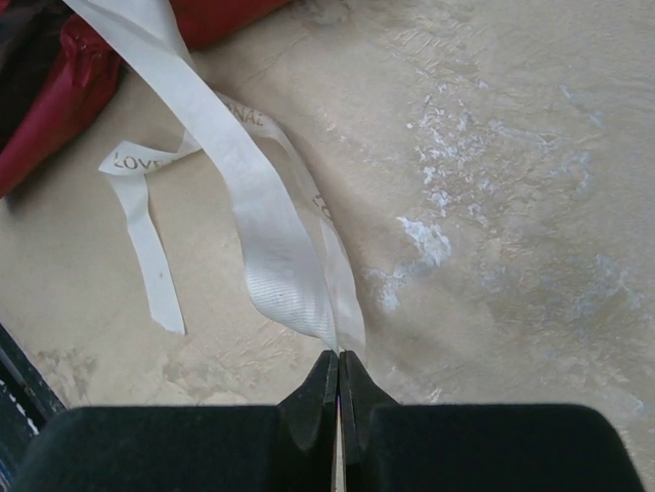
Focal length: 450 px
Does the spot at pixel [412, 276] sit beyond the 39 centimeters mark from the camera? nope
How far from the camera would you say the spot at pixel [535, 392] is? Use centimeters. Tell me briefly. From where the picture was taken, the spot at pixel [535, 392] is about 20.8 centimeters away.
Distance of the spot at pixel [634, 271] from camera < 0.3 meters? yep
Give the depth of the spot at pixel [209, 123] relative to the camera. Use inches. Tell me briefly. The spot at pixel [209, 123] appears at a camera distance of 9.1 inches.
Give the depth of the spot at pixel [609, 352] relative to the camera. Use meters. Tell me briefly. The z-distance from the camera to the spot at pixel [609, 352] is 0.194 meters.
